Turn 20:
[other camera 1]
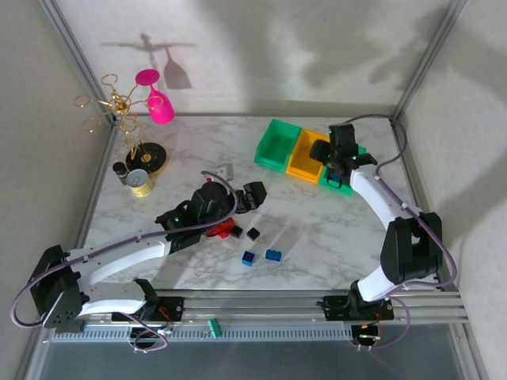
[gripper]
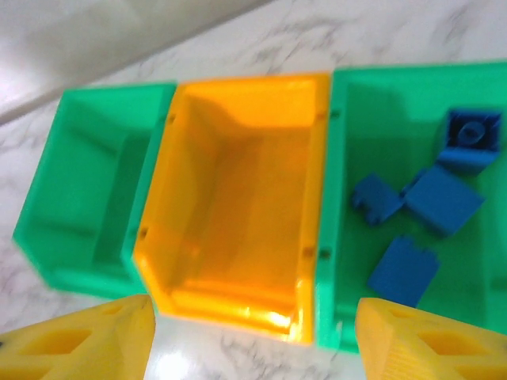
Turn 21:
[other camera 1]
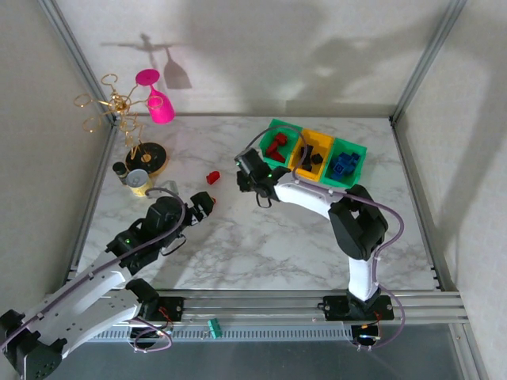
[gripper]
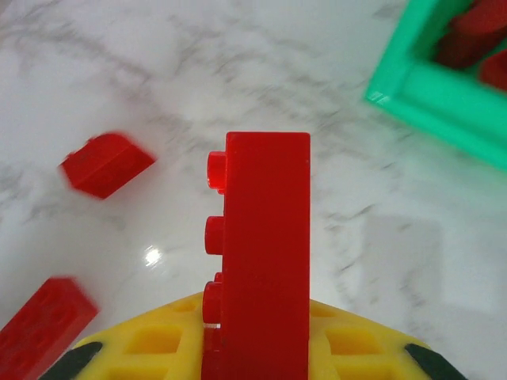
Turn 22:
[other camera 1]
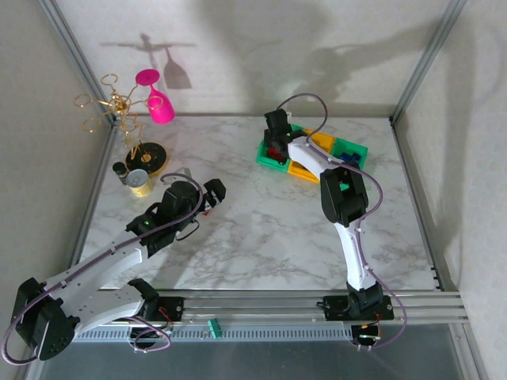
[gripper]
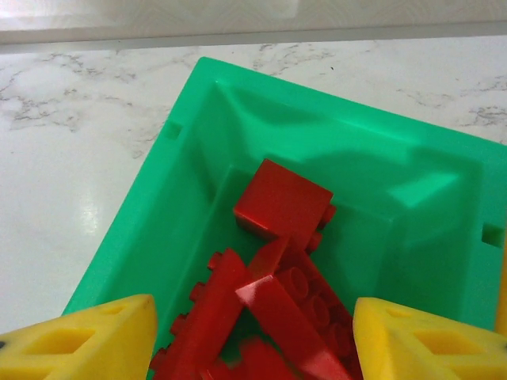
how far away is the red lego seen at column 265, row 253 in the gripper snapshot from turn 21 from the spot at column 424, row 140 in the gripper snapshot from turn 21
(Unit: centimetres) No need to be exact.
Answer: roughly 16 centimetres
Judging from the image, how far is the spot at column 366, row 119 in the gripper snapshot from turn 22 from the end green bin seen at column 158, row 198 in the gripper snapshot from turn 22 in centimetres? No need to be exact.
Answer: roughly 8 centimetres
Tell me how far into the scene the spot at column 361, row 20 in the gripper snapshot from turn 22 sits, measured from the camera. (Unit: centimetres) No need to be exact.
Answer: roughly 24 centimetres
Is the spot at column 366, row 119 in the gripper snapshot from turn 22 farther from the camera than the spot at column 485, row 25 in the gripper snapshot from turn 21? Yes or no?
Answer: no
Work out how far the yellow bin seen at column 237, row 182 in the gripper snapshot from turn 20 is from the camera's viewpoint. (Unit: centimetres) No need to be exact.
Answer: roughly 29 centimetres
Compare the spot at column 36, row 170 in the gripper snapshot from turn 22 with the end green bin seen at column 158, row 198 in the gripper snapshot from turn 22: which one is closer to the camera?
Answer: the end green bin seen at column 158, row 198 in the gripper snapshot from turn 22
